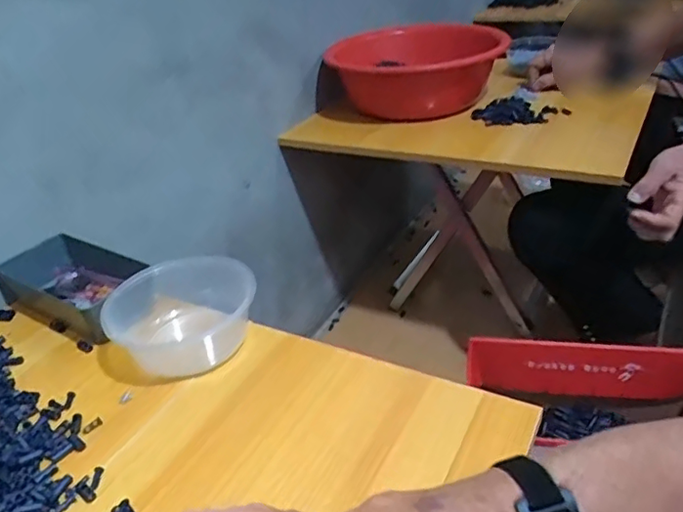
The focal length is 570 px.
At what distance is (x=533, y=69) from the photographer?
114.4 centimetres

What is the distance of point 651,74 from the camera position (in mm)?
1161

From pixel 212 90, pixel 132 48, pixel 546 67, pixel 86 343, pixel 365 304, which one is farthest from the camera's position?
pixel 365 304

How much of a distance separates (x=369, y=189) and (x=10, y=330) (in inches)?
33.87

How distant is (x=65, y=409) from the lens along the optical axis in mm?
517

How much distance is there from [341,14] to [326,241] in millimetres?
559

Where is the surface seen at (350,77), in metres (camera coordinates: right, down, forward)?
(0.016, -0.333, 1.069)

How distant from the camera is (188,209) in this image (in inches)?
37.17

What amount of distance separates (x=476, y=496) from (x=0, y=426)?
417 mm

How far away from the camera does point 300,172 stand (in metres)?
1.31

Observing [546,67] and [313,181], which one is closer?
[546,67]

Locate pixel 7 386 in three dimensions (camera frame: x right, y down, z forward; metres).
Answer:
(-0.319, 0.125, 0.547)

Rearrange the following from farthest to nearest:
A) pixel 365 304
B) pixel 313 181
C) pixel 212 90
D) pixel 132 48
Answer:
1. pixel 365 304
2. pixel 313 181
3. pixel 212 90
4. pixel 132 48

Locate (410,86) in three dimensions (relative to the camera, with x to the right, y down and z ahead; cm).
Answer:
(12.6, -30.7, 103.7)

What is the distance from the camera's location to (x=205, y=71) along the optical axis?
2.835 ft

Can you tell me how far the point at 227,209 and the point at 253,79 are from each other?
226 millimetres

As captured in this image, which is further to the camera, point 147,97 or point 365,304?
point 365,304

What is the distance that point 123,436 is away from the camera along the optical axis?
48.3 centimetres

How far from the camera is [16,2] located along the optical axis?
0.65 metres

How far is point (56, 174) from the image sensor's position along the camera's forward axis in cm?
73.3

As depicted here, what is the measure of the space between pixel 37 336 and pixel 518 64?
1.00 m

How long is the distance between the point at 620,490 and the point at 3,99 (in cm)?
71.9
